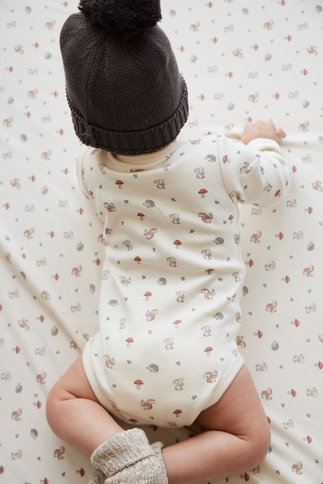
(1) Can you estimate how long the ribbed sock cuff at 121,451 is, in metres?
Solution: 0.068 metres or so.
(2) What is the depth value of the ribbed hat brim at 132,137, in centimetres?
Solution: It's roughly 60.3 centimetres from the lens.
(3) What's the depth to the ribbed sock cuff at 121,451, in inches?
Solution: I'd say 24.9 inches.
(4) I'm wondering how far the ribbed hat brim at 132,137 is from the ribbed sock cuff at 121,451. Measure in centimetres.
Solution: About 35.1 centimetres.
